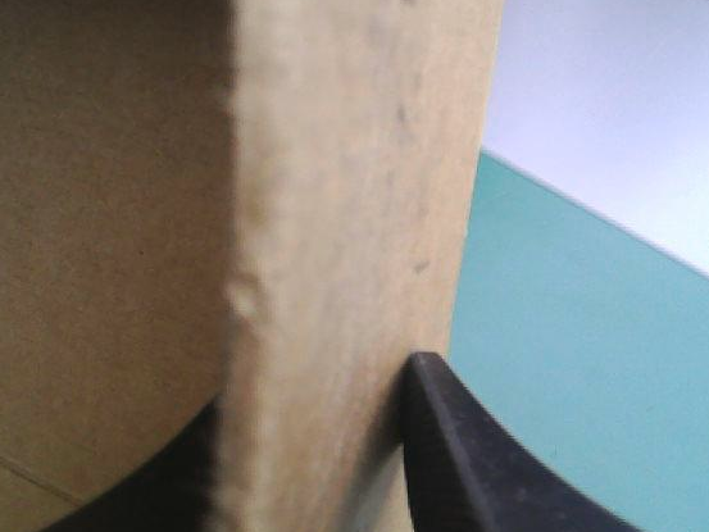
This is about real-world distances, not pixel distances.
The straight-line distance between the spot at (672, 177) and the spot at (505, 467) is 1824 mm.
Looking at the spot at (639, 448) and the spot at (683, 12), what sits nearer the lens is the spot at (639, 448).
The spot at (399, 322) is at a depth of 106 mm.
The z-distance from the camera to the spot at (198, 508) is 71 mm.
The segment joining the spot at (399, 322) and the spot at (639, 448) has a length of 465 mm.
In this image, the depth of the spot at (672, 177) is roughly 1693 mm.
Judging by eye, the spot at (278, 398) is 70 mm from the camera.
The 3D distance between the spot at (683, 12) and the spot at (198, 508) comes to 2373 mm.
